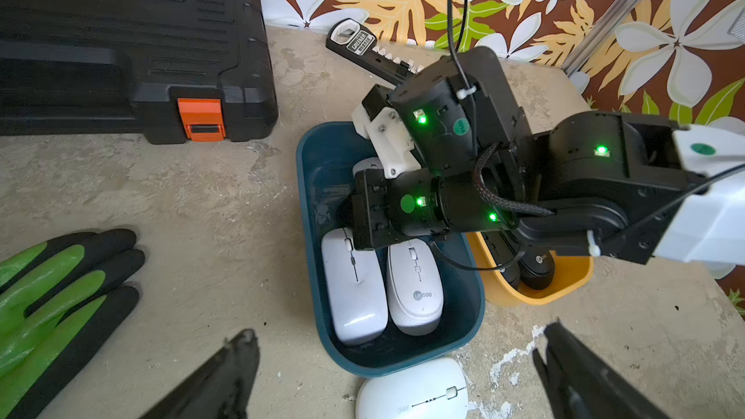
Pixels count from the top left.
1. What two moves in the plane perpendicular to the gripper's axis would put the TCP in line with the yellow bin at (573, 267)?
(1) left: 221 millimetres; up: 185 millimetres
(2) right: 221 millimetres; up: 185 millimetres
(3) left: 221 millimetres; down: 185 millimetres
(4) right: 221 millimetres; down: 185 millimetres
(4) right: 221 millimetres; down: 185 millimetres
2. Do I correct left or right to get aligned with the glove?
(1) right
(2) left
(2) left
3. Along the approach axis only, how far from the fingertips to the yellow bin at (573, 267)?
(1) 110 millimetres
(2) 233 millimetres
(2) 233 millimetres
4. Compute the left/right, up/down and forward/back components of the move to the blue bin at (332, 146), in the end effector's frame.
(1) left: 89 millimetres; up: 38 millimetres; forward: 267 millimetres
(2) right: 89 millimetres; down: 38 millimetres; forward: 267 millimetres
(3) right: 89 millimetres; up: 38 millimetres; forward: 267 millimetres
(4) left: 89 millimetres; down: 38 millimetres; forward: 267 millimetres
(4) left: 89 millimetres; down: 38 millimetres; forward: 267 millimetres
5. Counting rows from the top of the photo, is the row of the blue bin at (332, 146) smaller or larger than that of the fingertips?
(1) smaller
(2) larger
(1) smaller
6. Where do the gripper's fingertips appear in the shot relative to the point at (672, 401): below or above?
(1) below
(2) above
(2) above
